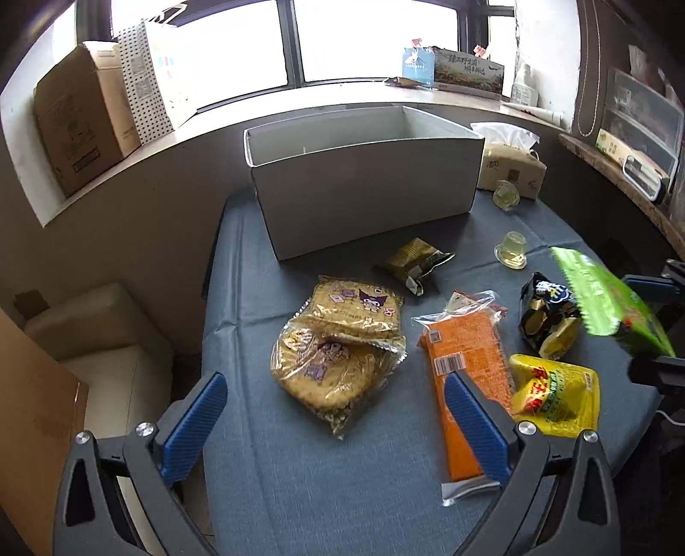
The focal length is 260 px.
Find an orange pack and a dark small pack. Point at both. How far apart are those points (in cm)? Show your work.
Orange pack: pixel (475, 355), depth ≈ 17.5 cm
Dark small pack: pixel (413, 263), depth ≈ 24.6 cm
Offset across the image ≈ 8.1 cm
Depth offset = 24.6 - 17.5 = 7.1 cm
Distance = √(offset across the image² + depth offset²) = √(8.1² + 7.1²) = 10.8 cm
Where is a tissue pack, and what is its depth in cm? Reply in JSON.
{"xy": [510, 167], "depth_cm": 34.0}
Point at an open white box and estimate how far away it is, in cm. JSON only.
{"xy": [364, 180], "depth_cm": 25.9}
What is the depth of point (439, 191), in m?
0.300
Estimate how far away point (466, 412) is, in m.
0.087
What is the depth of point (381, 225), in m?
0.313
